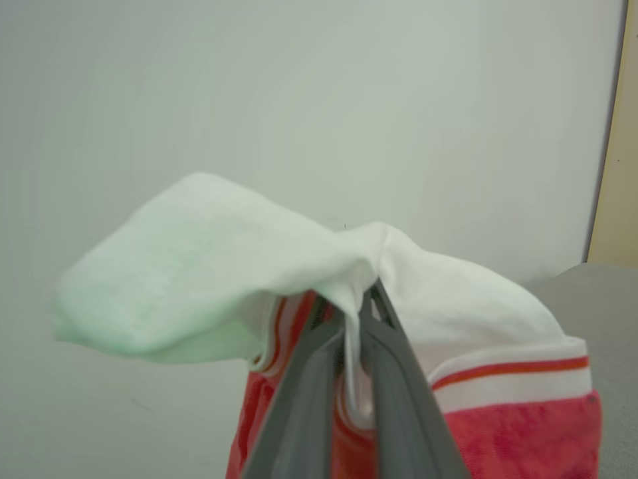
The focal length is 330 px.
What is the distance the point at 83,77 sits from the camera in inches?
16.34

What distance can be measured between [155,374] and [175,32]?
1.638 ft

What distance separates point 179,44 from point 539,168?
106.1cm

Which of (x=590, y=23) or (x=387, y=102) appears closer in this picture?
(x=387, y=102)

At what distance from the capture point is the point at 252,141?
53.7cm

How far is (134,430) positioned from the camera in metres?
0.507

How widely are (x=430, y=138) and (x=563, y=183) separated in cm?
74.1

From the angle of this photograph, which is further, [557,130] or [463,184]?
[557,130]

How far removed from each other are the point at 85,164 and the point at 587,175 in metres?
1.613

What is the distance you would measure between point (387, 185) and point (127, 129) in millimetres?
473

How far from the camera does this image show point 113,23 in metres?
0.421

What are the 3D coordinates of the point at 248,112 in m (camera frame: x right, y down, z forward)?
(-0.110, -0.198, 0.525)

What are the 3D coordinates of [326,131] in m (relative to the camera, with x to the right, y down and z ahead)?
(0.014, -0.197, 0.600)

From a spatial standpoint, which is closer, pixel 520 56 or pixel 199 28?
pixel 199 28

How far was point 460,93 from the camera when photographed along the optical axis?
0.757 meters

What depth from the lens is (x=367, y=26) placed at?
602 mm

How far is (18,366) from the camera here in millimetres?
422

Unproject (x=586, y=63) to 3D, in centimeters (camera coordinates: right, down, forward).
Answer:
(93.5, -62.1, 105.8)

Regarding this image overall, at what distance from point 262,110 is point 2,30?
31.3 cm

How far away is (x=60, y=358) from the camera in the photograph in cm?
44.5

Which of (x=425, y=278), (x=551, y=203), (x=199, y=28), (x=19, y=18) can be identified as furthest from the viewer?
(x=551, y=203)

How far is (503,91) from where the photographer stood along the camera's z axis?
83.6 cm

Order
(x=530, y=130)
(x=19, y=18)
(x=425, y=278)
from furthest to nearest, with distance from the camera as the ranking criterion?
(x=530, y=130)
(x=19, y=18)
(x=425, y=278)
